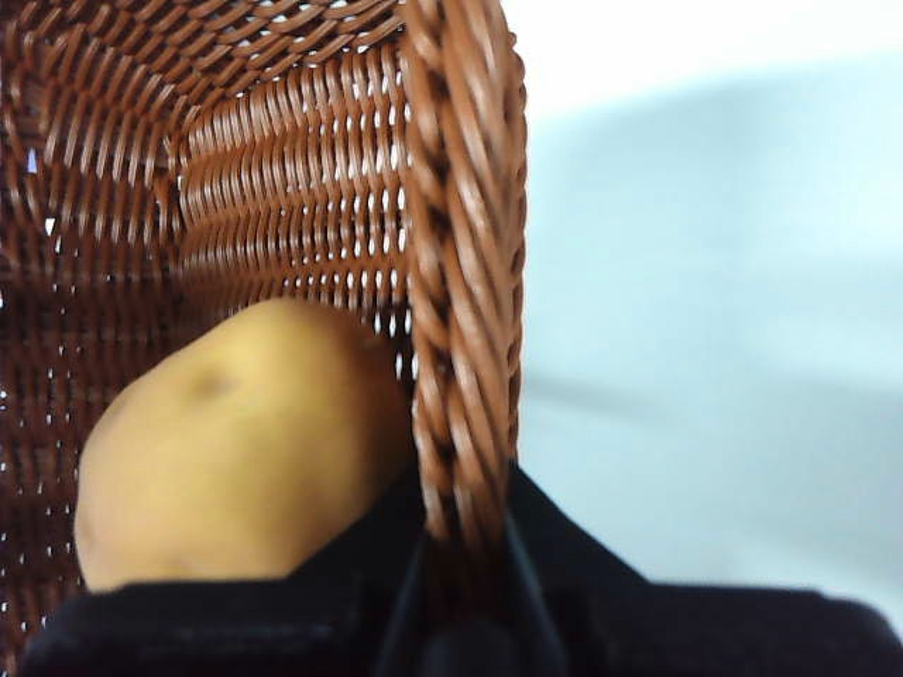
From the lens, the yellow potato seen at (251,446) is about 0.13 meters away.
